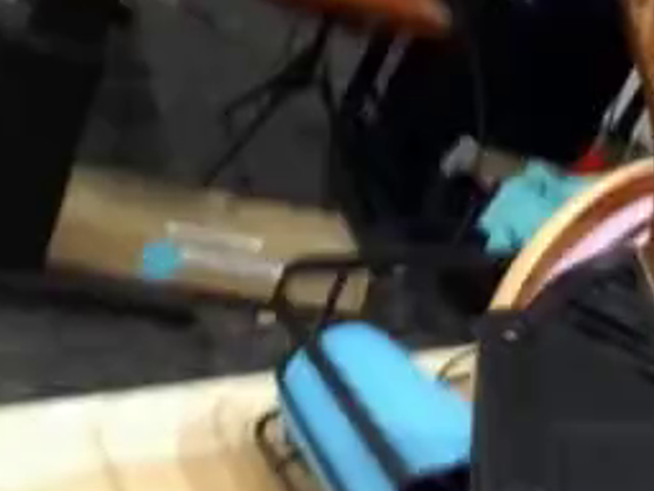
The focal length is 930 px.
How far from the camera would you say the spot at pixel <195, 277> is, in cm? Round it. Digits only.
197
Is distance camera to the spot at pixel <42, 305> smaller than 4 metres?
Yes.
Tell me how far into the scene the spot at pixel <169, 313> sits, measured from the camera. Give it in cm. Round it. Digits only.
194
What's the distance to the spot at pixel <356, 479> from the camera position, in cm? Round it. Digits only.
36
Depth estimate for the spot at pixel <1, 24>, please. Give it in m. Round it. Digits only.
2.69
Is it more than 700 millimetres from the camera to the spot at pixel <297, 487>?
No.
